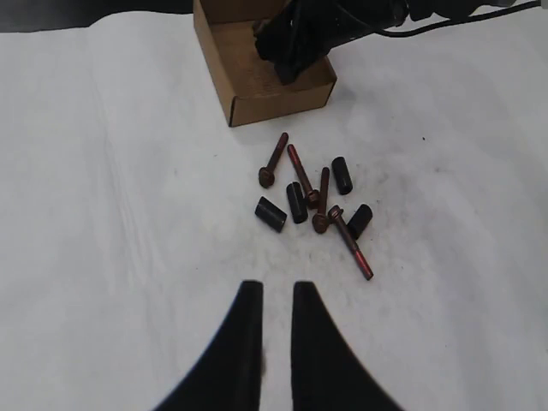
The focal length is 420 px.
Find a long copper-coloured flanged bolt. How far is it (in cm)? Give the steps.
Pixel: (336, 213)
Opposite edges: (333, 207), (369, 280)
Apparent size = √((369 - 333)² + (280 - 207)²) = 81 px
Actual size ≈ 7.5 cm
Depth = focal length × actual size / apparent size = 420 × 7.5 / 81 = 38.9 cm
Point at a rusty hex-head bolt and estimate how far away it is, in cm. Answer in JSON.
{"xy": [267, 179], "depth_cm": 41.0}
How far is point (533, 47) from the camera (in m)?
0.65
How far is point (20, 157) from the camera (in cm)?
39.0
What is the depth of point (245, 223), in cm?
39.9
